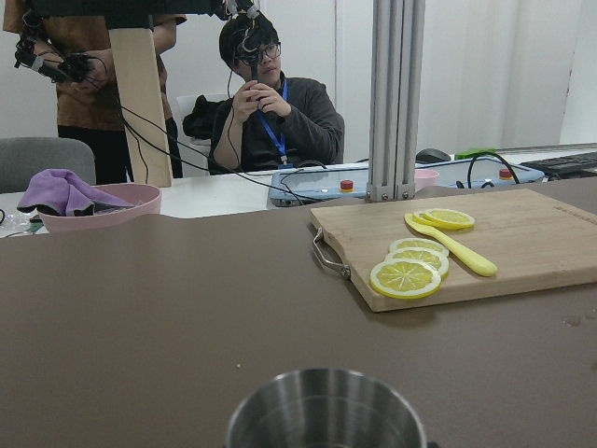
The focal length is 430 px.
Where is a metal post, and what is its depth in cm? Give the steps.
Location: (398, 19)
Edges: (371, 99), (418, 101)
Size in the image = √((418 − 371)² + (101 − 99)²) = 47 px
True size ≈ 6.4 cm
Distance = focal length × true size ÷ size in the image = 430 × 6.4 ÷ 47 = 58.6 cm
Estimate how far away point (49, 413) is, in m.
0.270
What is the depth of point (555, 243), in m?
0.448
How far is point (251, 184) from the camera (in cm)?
118.0
